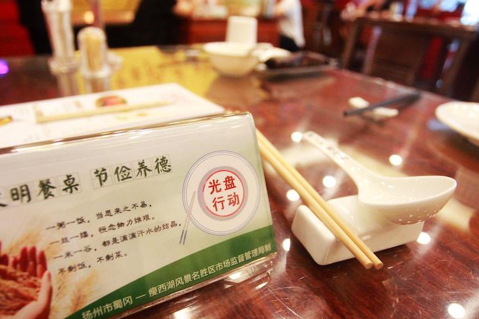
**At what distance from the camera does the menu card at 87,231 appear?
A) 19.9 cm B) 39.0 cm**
A)

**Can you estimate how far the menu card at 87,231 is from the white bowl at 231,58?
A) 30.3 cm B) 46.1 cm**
B)

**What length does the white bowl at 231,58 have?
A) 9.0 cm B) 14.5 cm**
A)

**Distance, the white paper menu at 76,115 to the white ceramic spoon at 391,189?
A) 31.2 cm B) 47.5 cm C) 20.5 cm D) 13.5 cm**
A)

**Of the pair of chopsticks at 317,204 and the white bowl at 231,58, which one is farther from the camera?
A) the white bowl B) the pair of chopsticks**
A)

